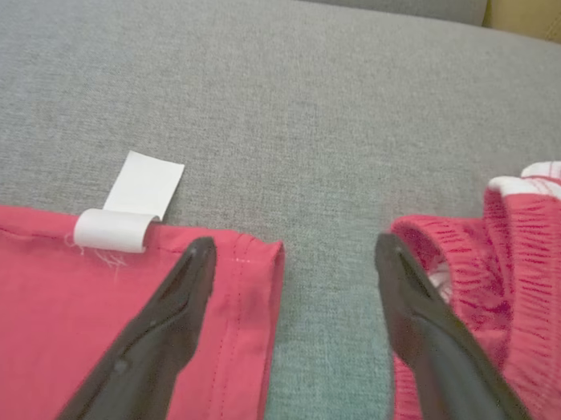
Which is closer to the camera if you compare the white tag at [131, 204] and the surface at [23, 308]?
The surface at [23, 308].
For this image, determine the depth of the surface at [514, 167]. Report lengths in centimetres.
20.7 cm.
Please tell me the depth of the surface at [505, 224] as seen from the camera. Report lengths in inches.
6.1 in.
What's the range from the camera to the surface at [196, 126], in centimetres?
19.4 cm.
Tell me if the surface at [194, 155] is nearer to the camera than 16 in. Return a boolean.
True
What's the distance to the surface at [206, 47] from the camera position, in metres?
0.227 m.
